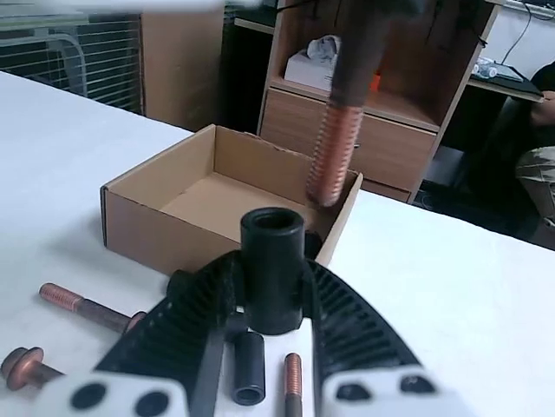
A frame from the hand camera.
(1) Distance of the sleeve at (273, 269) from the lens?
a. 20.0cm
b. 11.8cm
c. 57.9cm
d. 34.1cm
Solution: b
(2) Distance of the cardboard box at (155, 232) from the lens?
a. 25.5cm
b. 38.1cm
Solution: a
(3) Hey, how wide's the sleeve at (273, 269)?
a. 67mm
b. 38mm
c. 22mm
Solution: c
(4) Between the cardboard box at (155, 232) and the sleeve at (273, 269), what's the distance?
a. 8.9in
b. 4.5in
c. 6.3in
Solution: c
